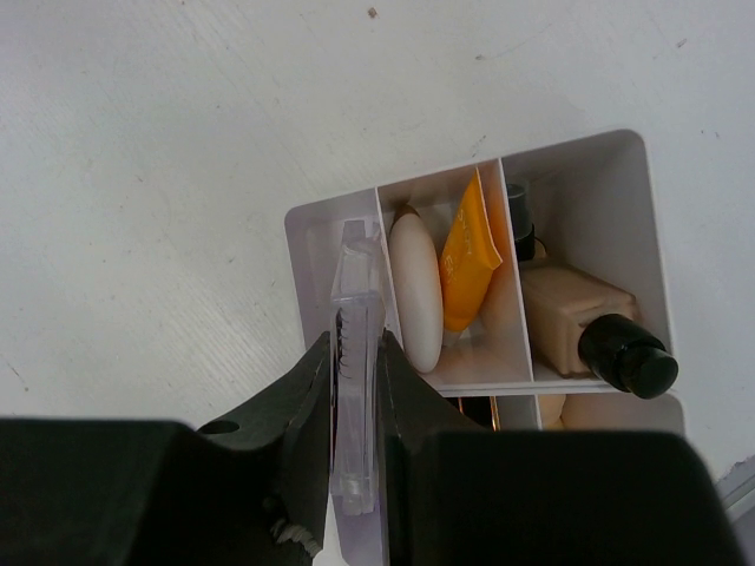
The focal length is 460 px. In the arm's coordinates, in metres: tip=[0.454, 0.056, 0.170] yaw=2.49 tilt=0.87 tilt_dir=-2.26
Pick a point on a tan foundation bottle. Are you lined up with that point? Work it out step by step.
Tan foundation bottle: at (576, 309)
Going straight down, the gripper lands at: (358, 341)
Error right in the image: about 0.084 m
Error up in the image: about 0.010 m
Image right, in the arm's axes = (cos(yaw), sin(yaw)) = (cos(2.49), sin(2.49)) = (-0.795, 0.606)
Image up, in the arm's axes = (-sin(yaw), cos(yaw)) = (-0.606, -0.795)
Move = error right * image right + error up * image up = 0.084 * (-0.795, 0.606) + 0.010 * (-0.606, -0.795) = (-0.073, 0.043) m
Target = tip + move = (0.454, 0.056) + (-0.073, 0.043) = (0.381, 0.099) m
Length of the move = sqrt((-0.073)^2 + 0.043^2) = 0.085 m
Lined up (within 0.02 m)? 0.085 >= 0.02, so no
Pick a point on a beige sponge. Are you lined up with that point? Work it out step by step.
Beige sponge: at (551, 408)
Going straight down, the gripper lands at: (358, 341)
Error right in the image: about 0.103 m
Error up in the image: about -0.046 m
Image right, in the arm's axes = (cos(yaw), sin(yaw)) = (cos(2.49), sin(2.49)) = (-0.795, 0.606)
Image up, in the arm's axes = (-sin(yaw), cos(yaw)) = (-0.606, -0.795)
Move = error right * image right + error up * image up = 0.103 * (-0.795, 0.606) + (-0.046) * (-0.606, -0.795) = (-0.054, 0.099) m
Target = tip + move = (0.454, 0.056) + (-0.054, 0.099) = (0.400, 0.155) m
Length of the move = sqrt((-0.054)^2 + 0.099^2) = 0.113 m
Lined up (within 0.02 m)? 0.113 >= 0.02, so no
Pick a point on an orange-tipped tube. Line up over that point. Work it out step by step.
Orange-tipped tube: at (468, 254)
Going straight down, the gripper lands at: (358, 341)
Error right in the image: about 0.047 m
Error up in the image: about 0.032 m
Image right, in the arm's axes = (cos(yaw), sin(yaw)) = (cos(2.49), sin(2.49)) = (-0.795, 0.606)
Image up, in the arm's axes = (-sin(yaw), cos(yaw)) = (-0.606, -0.795)
Move = error right * image right + error up * image up = 0.047 * (-0.795, 0.606) + 0.032 * (-0.606, -0.795) = (-0.057, 0.003) m
Target = tip + move = (0.454, 0.056) + (-0.057, 0.003) = (0.397, 0.059) m
Length of the move = sqrt((-0.057)^2 + 0.003^2) = 0.057 m
Already lined up (within 0.02 m)? 0.057 >= 0.02, so no
